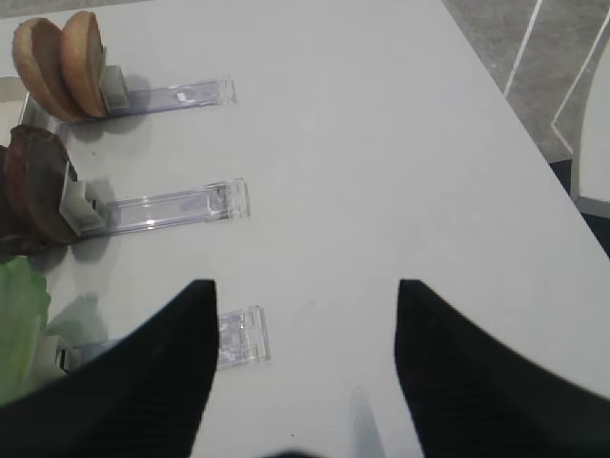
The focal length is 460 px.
<question>Let me know the depth of the spot at x=271, y=395.</question>
<answer>Estimated at 308 mm.</answer>
<question>What is the distance between the camera and the spot at x=451, y=389?</question>
<answer>About 83 mm.</answer>
<question>Depth estimate for the spot at x=482, y=22, please.</question>
<answer>Its depth is about 1662 mm.</answer>
<question>Need to know the nearer one: the spot at x=481, y=202 or the spot at x=494, y=435.</question>
<answer>The spot at x=494, y=435 is closer to the camera.</answer>
